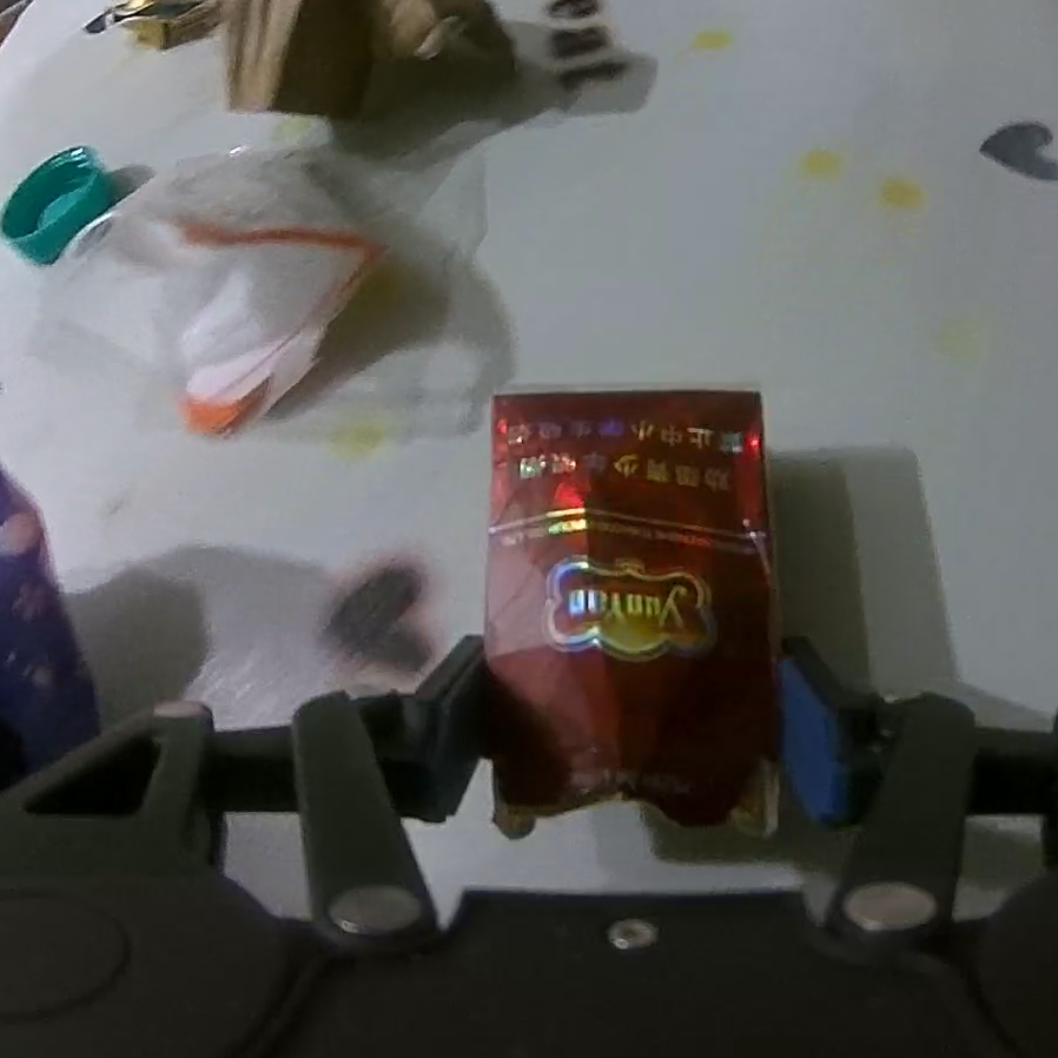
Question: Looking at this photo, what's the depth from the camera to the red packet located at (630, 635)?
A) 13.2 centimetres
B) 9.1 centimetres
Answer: A

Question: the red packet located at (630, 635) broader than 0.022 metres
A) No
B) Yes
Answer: B

